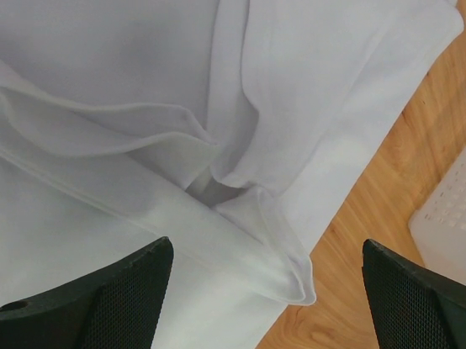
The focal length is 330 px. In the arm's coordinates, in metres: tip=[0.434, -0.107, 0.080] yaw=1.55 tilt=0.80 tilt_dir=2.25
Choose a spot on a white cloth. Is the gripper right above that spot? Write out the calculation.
White cloth: pixel (112, 129)
Spot straight below the gripper: (199, 206)
Error right in the image ≈ -0.041 m
Error up in the image ≈ 0.049 m
Image right, in the arm's axes = (cos(yaw), sin(yaw)) = (cos(1.55), sin(1.55)) = (0.021, 1.000)
Image up, in the arm's axes = (-sin(yaw), cos(yaw)) = (-1.000, 0.021)
Move = error right × image right + error up × image up = -0.041 × (0.021, 1.000) + 0.049 × (-1.000, 0.021) = (-0.050, -0.040) m
Goal = tip + move = (0.434, -0.107) + (-0.050, -0.040) = (0.384, -0.147) m
Length of the move = √((-0.050)² + (-0.040)²) = 0.064 m
Lined up (within 0.02 m)? 0.064 ≥ 0.02, so no
